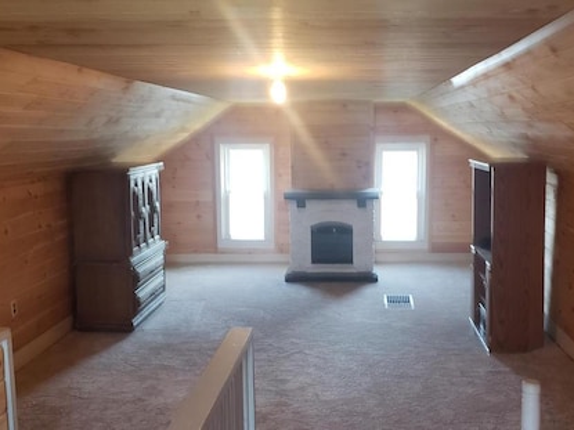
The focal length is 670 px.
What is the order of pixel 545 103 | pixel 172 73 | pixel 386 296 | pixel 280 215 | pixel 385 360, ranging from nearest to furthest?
pixel 545 103
pixel 172 73
pixel 385 360
pixel 386 296
pixel 280 215

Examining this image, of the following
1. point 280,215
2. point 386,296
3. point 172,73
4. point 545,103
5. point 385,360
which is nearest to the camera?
point 545,103

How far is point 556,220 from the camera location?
536cm

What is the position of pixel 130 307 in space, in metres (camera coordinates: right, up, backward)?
(-1.32, -0.78, -5.76)

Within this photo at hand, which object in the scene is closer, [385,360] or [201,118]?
[385,360]

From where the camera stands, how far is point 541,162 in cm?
492

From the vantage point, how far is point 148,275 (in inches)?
244

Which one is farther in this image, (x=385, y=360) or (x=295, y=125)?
(x=295, y=125)

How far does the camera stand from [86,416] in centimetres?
408

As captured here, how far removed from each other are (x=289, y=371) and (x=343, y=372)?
381mm

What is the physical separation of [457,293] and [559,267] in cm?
171

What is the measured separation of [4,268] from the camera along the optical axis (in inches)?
194

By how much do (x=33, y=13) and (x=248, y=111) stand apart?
248 inches

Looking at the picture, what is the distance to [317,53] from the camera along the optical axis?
10.1ft

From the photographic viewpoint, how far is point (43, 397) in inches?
173

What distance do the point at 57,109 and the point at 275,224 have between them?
496cm

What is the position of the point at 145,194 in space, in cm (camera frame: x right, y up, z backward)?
(-130, 19, -626)

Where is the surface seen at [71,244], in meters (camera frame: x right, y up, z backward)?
(-1.87, -0.25, -5.95)

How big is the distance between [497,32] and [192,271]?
20.4 feet

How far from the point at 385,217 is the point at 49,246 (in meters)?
4.42

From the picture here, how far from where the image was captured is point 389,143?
8445 millimetres

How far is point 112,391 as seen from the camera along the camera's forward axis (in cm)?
446
